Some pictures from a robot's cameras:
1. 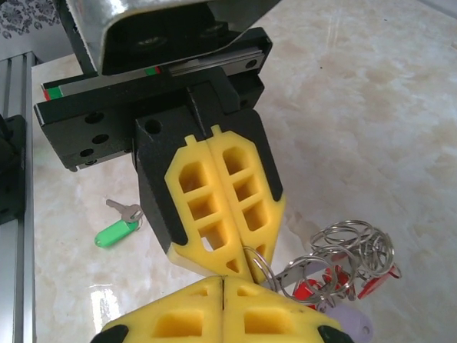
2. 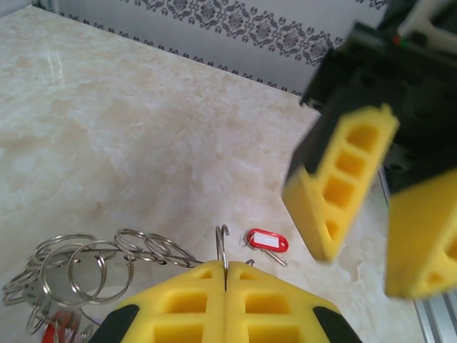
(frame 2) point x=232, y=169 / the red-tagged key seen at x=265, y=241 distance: 11.3 cm.
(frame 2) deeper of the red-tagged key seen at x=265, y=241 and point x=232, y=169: Point x=232, y=169.
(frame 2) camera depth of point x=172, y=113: 43.1 cm.
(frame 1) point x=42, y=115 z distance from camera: 9.8 cm.
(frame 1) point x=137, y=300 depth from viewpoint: 28.3 cm.
